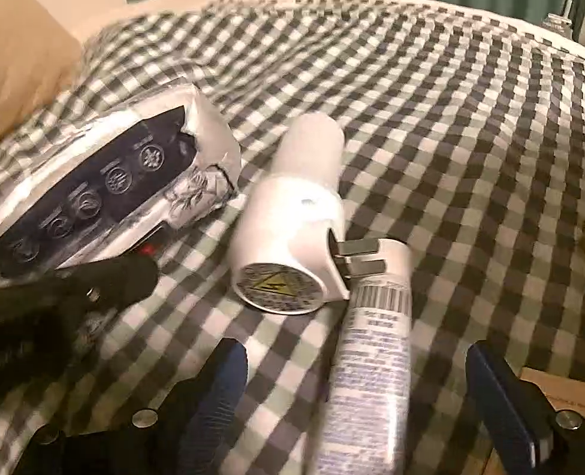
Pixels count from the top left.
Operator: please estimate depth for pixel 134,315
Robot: 0.154 m.
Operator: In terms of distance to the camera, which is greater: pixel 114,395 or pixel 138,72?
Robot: Pixel 138,72.
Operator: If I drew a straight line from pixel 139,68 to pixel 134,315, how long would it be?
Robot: 0.188 m.
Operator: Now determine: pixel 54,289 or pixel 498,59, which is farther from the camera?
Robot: Pixel 498,59.
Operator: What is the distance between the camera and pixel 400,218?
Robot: 0.162 m.
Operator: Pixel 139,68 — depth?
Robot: 0.242 m.
